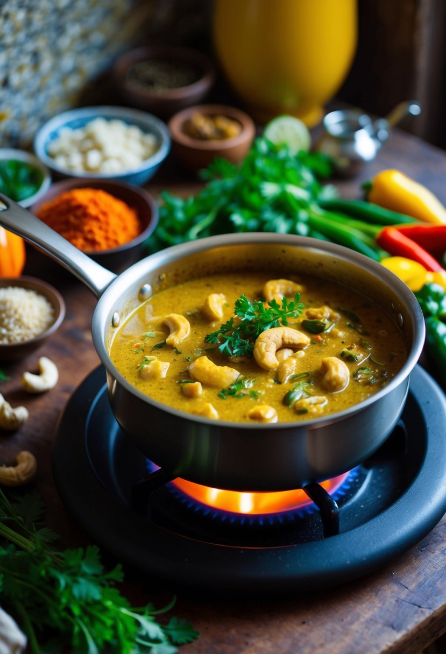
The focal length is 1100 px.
Input: Guess how far the bowl of red spice powder at x=100, y=218 is from the lens.
Output: 84.1 centimeters
Input: Measure the straight-line distance from the dark bowl with seeds at x=163, y=78 to the brown bowl at x=127, y=197.
Output: 19.1 centimeters
Input: Quick one: the dark bowl with seeds at x=163, y=78 or the brown bowl at x=127, y=197, which is farther out from the camera?
Output: the dark bowl with seeds
